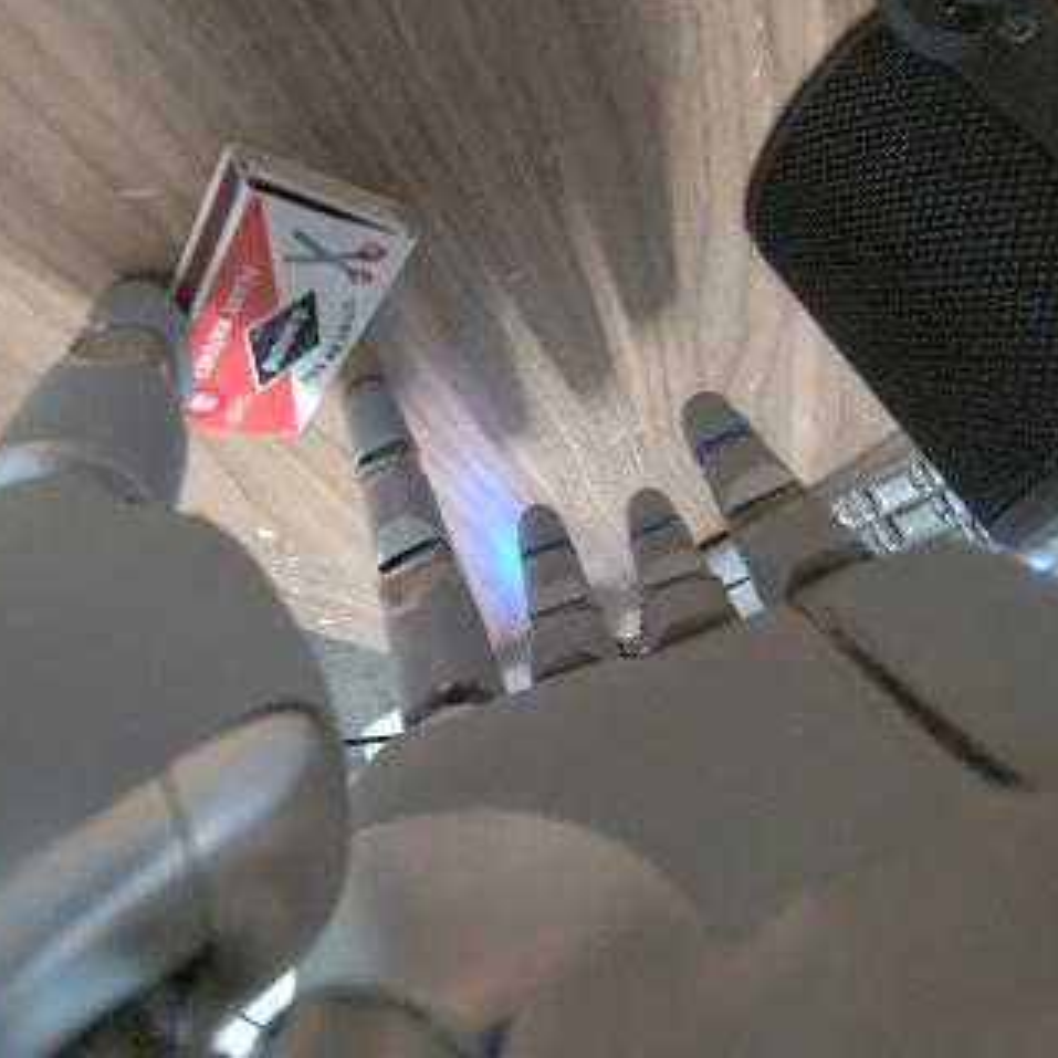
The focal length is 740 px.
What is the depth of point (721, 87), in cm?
15.9
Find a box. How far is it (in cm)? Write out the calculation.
Pixel: (296, 250)
Endpoints: (226, 428), (325, 178)
Span in pixels = √((325 - 226)² + (428 - 178)²) = 269 px
Real span ≈ 4.7 cm
Distance = focal length · real span / span in pixels = 740 · 4.7 / 269 = 12.9 cm
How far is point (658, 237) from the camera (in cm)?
18.9
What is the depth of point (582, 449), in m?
0.262
